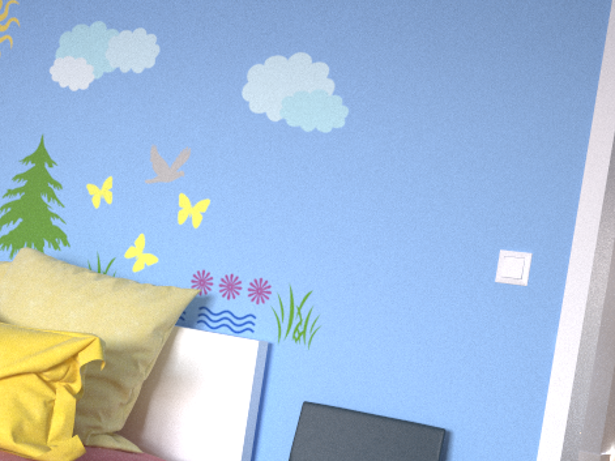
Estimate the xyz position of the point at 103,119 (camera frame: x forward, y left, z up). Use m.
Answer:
(3.55, 0.63, 0.34)

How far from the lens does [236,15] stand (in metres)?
3.36

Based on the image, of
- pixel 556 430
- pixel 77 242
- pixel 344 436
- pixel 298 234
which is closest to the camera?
pixel 556 430

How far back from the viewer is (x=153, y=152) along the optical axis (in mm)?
3448

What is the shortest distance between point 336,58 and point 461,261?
667 millimetres

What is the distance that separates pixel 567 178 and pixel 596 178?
0.23ft

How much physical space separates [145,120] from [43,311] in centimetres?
70

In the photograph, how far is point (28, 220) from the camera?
12.0ft

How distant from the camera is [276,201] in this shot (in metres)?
3.23

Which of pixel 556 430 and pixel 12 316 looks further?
pixel 12 316

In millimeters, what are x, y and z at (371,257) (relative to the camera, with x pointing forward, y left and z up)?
(3071, -165, -74)

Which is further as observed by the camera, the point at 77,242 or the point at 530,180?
the point at 77,242

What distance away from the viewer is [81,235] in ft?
11.6

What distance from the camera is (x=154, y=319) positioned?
10.2 feet

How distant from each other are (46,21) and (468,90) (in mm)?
1456

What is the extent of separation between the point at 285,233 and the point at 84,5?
105 centimetres

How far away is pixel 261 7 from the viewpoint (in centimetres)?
332

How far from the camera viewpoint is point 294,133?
3225 mm

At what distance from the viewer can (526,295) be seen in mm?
2866

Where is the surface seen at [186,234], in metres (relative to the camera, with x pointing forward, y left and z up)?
(3.36, 0.35, -0.01)

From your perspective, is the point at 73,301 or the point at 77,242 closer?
the point at 73,301

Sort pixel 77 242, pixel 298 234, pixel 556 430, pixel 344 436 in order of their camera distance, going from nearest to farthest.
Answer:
pixel 556 430
pixel 344 436
pixel 298 234
pixel 77 242

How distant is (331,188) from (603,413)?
6.31 meters
